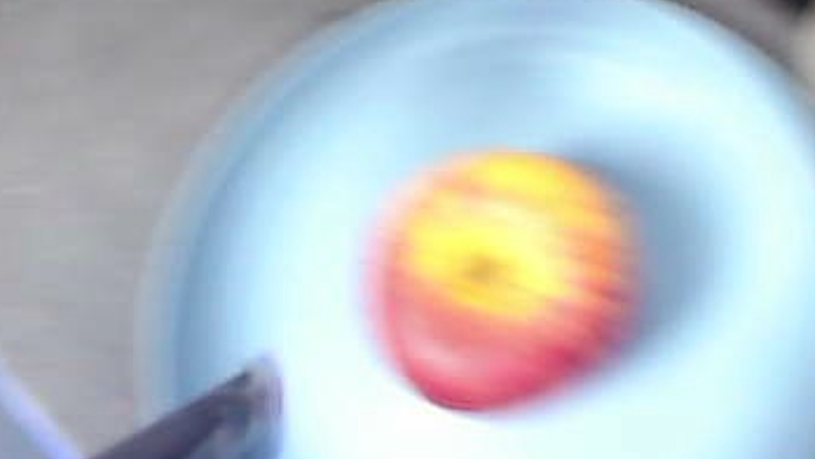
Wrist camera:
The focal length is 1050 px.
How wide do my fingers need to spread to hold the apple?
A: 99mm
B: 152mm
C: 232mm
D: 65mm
D
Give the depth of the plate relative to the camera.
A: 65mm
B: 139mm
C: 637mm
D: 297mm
D
